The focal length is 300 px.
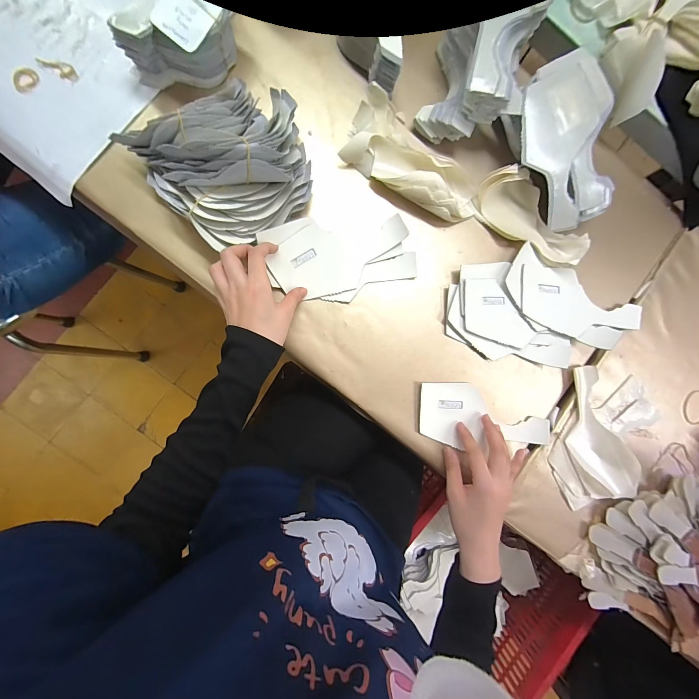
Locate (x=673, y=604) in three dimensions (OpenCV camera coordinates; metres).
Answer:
(0.425, 0.334, 0.392)

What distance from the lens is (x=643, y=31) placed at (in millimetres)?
372

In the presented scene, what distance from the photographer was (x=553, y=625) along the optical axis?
636mm

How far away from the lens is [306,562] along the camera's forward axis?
24.9cm

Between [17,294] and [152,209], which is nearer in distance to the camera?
[152,209]

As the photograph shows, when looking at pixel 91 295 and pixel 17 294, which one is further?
pixel 91 295

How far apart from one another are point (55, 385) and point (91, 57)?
3.272 ft

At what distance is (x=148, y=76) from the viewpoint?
0.366 meters

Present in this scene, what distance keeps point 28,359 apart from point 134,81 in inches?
44.54

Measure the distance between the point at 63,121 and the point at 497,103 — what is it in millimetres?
512

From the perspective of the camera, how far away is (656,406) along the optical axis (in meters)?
0.429

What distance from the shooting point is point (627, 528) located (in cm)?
40.0

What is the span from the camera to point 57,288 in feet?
1.722

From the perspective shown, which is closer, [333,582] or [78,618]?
[78,618]

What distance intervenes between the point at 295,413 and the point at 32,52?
0.543 m

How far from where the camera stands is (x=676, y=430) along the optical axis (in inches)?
17.05

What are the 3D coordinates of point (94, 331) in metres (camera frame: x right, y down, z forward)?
(-0.848, -0.059, 0.994)

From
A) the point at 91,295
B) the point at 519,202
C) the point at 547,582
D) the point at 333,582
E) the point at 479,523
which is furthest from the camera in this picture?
the point at 91,295

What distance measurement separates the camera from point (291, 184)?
14.10 inches

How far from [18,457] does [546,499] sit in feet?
4.697

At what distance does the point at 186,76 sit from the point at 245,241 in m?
0.218

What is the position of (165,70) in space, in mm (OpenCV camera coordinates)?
(-226, -341, 366)

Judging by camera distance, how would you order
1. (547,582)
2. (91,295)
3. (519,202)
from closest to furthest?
(519,202) → (547,582) → (91,295)
